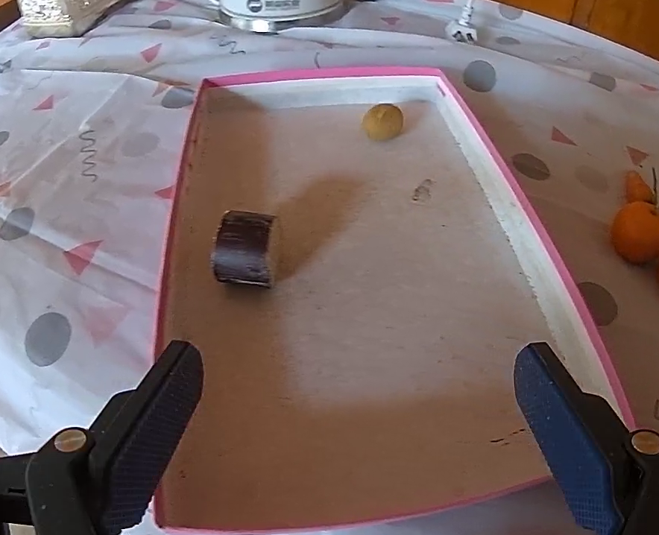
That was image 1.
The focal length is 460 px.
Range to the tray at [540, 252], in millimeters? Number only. 221
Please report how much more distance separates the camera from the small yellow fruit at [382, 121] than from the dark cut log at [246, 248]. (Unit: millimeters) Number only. 95
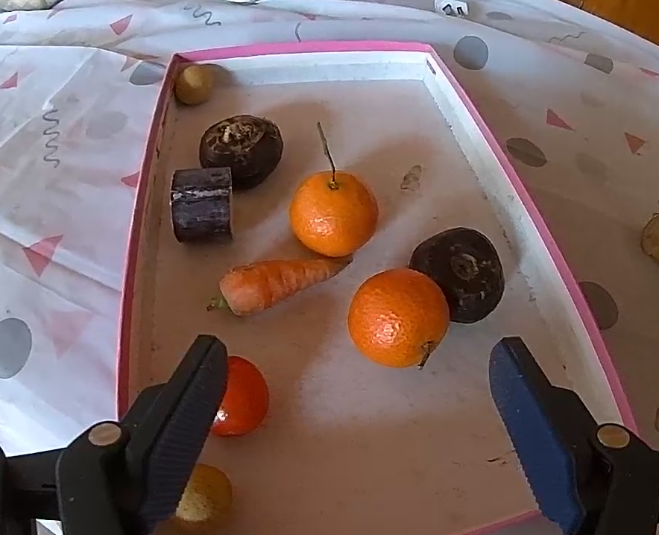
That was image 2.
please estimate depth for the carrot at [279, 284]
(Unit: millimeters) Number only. 193
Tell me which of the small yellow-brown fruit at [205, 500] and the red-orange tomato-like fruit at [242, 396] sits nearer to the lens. small yellow-brown fruit
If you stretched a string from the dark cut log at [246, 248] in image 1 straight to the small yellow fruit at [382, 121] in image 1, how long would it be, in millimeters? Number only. 152
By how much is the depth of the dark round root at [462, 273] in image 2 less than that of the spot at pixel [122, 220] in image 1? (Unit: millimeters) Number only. 72
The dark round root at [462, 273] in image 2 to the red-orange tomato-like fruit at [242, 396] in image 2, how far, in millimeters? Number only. 105
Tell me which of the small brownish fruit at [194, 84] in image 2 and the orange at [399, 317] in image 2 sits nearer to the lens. orange
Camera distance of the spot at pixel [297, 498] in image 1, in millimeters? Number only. 168
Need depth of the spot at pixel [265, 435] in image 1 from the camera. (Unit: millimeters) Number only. 184
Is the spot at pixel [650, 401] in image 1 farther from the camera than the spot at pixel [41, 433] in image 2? yes
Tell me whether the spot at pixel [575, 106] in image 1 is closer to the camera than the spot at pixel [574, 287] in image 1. no
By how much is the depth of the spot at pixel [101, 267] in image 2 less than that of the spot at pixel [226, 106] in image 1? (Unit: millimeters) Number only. 117
